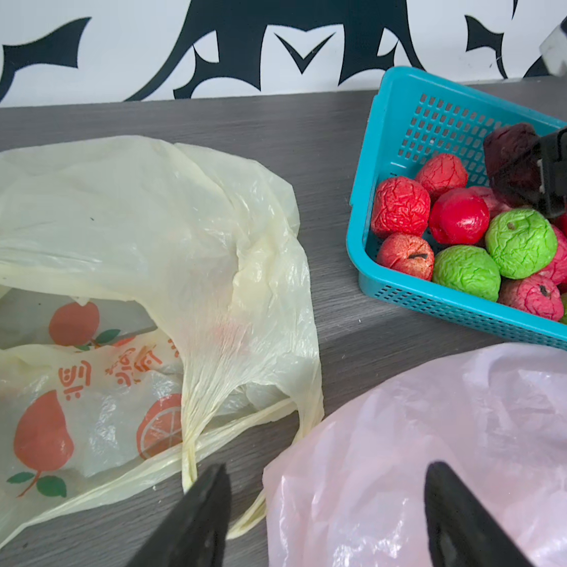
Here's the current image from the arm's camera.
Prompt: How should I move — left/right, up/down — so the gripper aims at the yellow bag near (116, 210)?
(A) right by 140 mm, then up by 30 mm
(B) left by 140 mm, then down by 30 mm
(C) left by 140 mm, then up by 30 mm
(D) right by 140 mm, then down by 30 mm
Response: C

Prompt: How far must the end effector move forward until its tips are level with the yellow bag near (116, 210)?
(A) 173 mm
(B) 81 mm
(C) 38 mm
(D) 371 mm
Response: A

